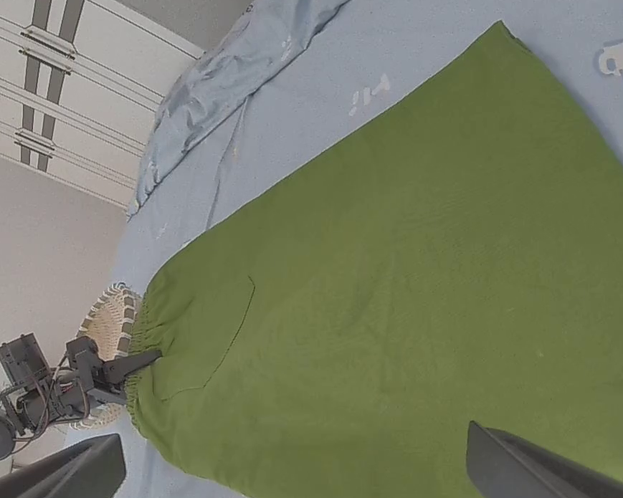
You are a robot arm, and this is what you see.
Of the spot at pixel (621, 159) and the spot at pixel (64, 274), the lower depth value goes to the spot at pixel (621, 159).
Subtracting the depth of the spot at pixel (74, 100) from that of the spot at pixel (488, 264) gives -126.0 cm.
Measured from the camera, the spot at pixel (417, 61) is 30.2 cm away.
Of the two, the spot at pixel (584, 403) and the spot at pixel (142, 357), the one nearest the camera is the spot at pixel (584, 403).
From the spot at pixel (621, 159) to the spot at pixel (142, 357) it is 48.8 cm.
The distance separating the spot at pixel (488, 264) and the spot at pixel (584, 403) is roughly 8.3 cm.
